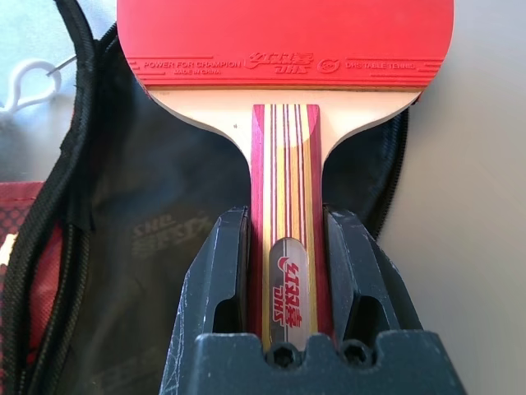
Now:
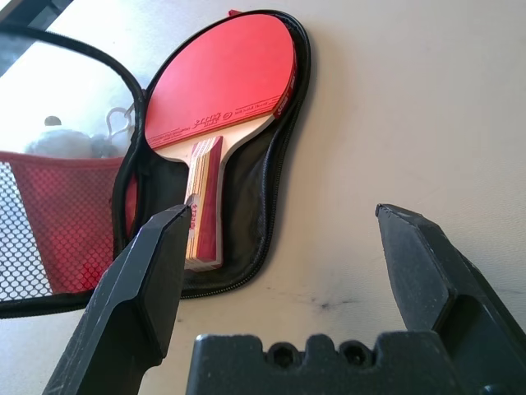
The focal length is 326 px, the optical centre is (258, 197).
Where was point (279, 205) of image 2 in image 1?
hidden
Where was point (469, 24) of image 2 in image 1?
out of view
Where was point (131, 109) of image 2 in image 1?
[64, 63]
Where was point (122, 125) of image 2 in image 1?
[40, 89]
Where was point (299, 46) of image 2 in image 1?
hidden
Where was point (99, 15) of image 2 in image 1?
out of view
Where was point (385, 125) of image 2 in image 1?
[510, 290]
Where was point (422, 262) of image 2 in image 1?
on the gripper
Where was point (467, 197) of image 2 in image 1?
out of view
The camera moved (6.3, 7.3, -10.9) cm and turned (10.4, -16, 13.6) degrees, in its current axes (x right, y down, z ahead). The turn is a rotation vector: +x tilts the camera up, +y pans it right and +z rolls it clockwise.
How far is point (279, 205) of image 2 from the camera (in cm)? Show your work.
In image 1: hidden, so can't triangulate
Depth by eye ~ 20.6 cm
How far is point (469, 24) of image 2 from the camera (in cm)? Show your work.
In image 1: out of view, so can't triangulate
Depth by eye ~ 20.6 cm
